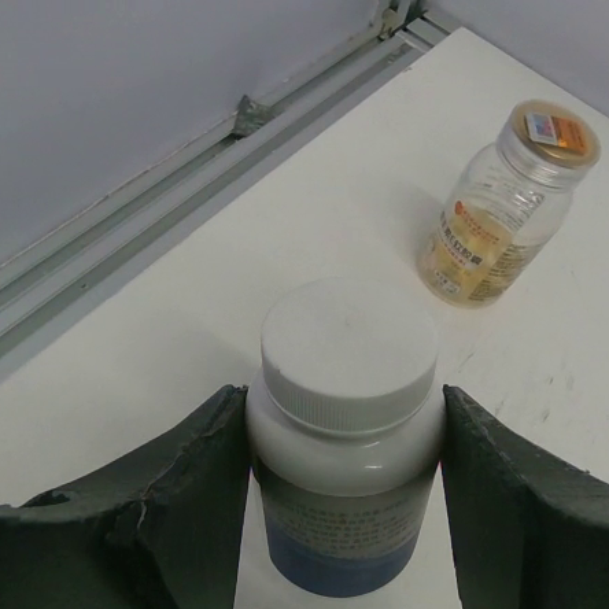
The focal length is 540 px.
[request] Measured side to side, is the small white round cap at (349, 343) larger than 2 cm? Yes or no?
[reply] Yes.
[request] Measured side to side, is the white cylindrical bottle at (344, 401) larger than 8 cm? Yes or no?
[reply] No.
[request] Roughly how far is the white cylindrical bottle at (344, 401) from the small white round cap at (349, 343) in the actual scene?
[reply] 1.4 cm.
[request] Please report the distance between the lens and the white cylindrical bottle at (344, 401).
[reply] 10.3 cm.
